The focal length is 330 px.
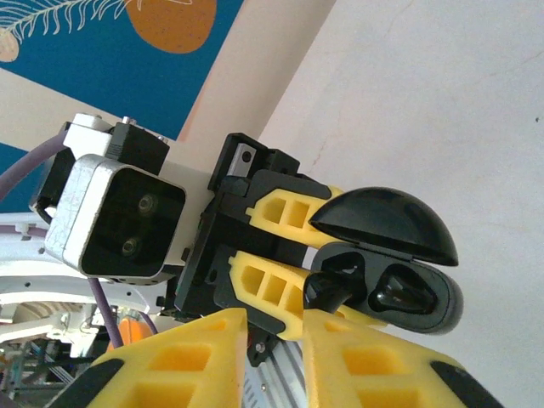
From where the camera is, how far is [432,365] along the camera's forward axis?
0.061 metres

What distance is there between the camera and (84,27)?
540 mm

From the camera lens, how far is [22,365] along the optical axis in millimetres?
2915

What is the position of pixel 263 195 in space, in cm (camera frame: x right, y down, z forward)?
(-0.3, -0.3, 14.8)

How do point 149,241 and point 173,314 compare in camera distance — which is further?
point 173,314

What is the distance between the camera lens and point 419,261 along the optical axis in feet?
0.363

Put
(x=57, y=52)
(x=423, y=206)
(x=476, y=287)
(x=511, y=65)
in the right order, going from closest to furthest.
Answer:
1. (x=423, y=206)
2. (x=476, y=287)
3. (x=511, y=65)
4. (x=57, y=52)

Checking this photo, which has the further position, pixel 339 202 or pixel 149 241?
pixel 149 241

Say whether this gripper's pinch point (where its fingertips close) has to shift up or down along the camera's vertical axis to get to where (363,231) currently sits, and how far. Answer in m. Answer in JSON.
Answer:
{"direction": "up", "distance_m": 0.026}

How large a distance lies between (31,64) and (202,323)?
25.32 inches

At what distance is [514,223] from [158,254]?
0.285 meters

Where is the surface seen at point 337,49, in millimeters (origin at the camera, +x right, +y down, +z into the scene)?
(114, -254, 550)

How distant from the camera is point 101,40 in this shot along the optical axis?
557 millimetres

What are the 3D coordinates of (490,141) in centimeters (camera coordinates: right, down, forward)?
(20.8, -5.8, 31.0)

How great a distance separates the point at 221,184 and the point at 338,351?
0.112 metres

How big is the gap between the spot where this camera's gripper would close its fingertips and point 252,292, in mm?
47

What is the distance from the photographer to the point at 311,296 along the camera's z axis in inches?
4.23

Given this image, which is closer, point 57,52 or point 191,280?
point 191,280

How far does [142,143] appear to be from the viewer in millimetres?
134

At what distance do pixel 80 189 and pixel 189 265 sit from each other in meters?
0.064

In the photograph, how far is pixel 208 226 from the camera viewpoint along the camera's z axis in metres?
0.161

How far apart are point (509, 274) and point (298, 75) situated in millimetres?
489

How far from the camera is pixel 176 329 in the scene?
0.076 metres

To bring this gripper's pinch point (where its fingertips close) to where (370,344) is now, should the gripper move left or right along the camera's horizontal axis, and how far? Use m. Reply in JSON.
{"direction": "right", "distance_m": 0.020}

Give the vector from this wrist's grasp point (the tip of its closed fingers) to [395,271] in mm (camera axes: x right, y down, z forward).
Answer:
(36, -13, 6)

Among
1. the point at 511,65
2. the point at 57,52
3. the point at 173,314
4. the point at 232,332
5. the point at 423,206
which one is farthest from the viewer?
the point at 57,52

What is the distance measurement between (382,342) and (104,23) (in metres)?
0.651
